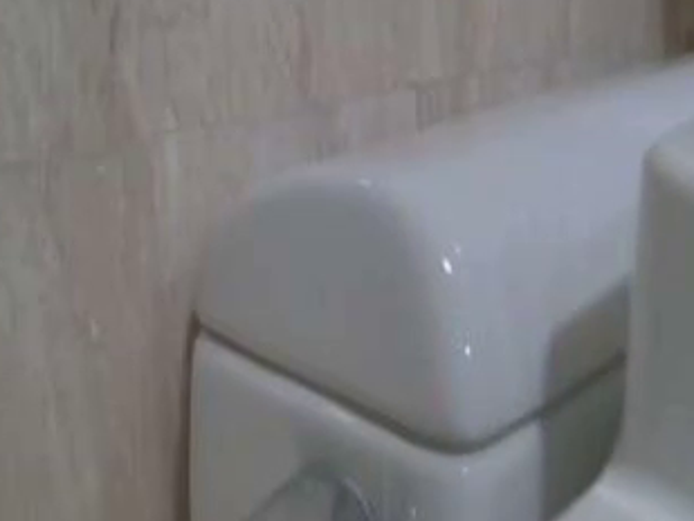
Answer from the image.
<question>I'd like the distance from the camera to the tank located at 470,322.</question>
<answer>23.3 centimeters</answer>
<question>Report the depth value at point 412,1.</question>
<answer>46.8 centimeters</answer>
<question>Along the viewing direction, how far away is point 12,261?</question>
<answer>29.8 centimeters</answer>
<question>Give me the depth of point 454,320.</question>
<answer>23.2 centimeters</answer>
<question>Camera distance of point 55,129?</question>
<answer>30.8 centimeters</answer>
<question>How far is the tank located at 470,322 to point 412,1?</question>
<answer>27.0 centimeters</answer>
